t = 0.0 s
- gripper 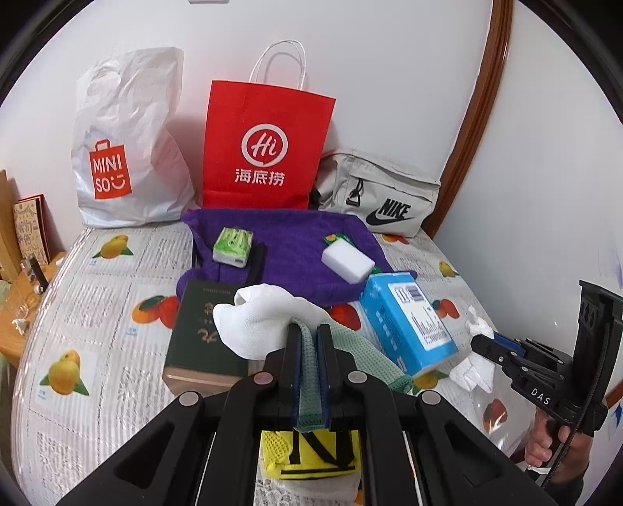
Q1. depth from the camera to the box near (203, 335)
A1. roughly 0.204 m

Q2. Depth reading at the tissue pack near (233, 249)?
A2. roughly 0.347 m

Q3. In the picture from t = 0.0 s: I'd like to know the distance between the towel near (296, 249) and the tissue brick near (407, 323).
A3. roughly 0.234 m

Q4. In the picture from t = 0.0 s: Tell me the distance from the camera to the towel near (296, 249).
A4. roughly 0.434 m

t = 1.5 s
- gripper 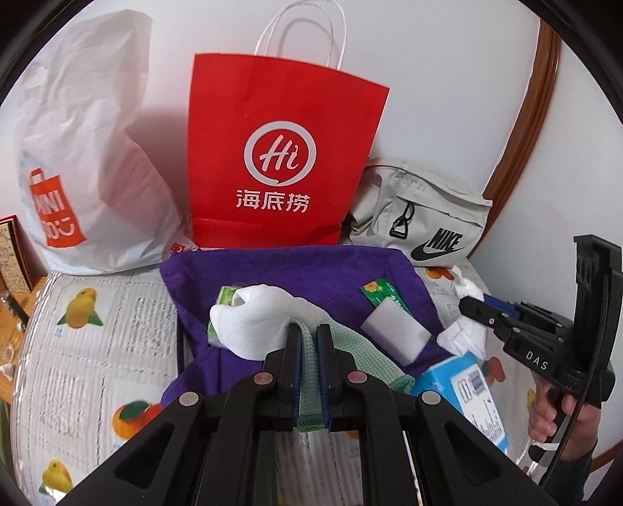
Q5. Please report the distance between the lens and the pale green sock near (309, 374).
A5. roughly 0.104 m

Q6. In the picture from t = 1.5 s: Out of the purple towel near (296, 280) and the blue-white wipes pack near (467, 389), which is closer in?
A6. the blue-white wipes pack

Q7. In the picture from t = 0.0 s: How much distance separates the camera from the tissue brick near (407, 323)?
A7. roughly 0.290 m

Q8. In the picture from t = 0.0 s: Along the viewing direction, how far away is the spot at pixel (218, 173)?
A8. roughly 0.411 m

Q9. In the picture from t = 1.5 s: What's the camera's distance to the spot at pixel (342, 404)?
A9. roughly 0.068 m

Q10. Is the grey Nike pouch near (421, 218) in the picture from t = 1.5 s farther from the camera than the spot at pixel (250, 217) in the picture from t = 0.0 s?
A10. no

